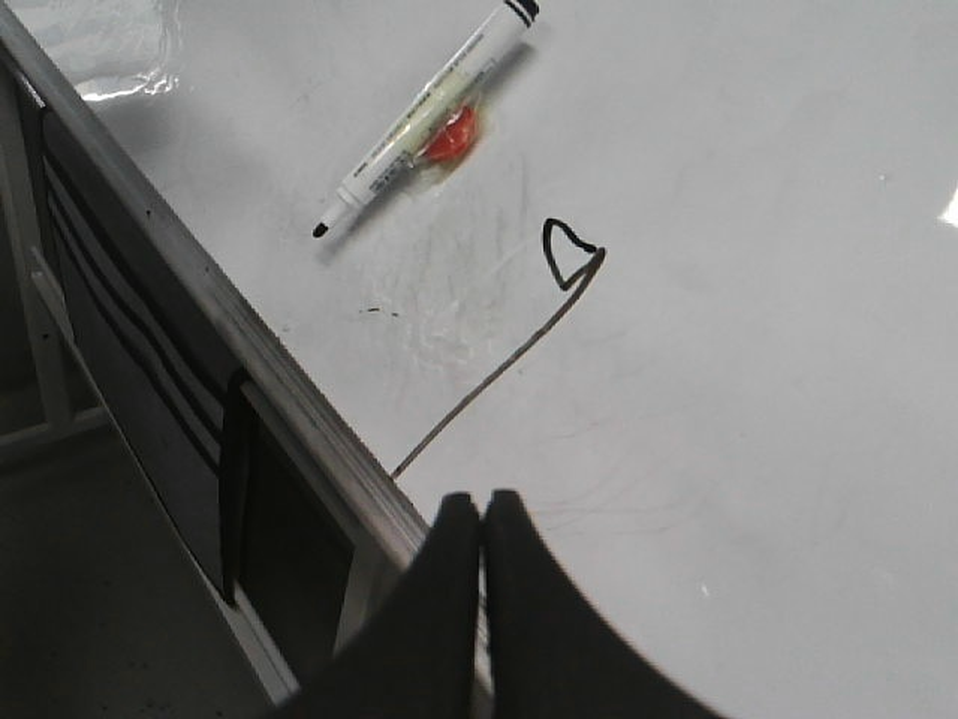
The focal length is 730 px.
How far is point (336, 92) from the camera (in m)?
0.377
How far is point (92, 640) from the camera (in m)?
1.066
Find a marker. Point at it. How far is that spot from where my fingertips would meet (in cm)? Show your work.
Where the fingertips would meet: at (489, 542), depth: about 11.7 cm
Marker: at (497, 36), depth: about 31.5 cm
Forward = object depth - fingertip depth = 31.5 - 11.7 = 19.8 cm
Right of the fingertips: about 0.5 cm
Down from the fingertips: about -16.3 cm
Straight-line distance = sqrt(forward^2 + right^2 + down^2) = sqrt(19.8^2 + 0.5^2 + (-16.3)^2) = 25.7 cm
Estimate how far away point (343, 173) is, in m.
0.360
